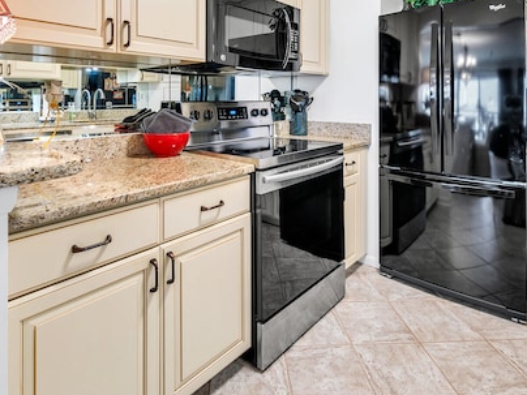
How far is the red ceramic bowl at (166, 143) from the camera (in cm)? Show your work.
Opposite edges: (142, 139), (189, 138)
Physical size ~ 21.0 cm
Size in pixels = sqrt((189 - 142)**2 + (139 - 138)**2) = 47 px
Focal length ~ 400 px
Depth = focal length * physical size / size in pixels = 400 * 21.0 / 47 = 178.7 cm
